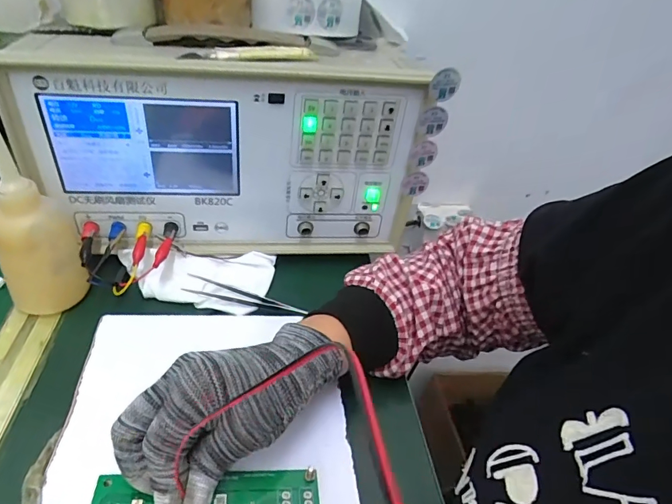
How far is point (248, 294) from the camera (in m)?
0.40
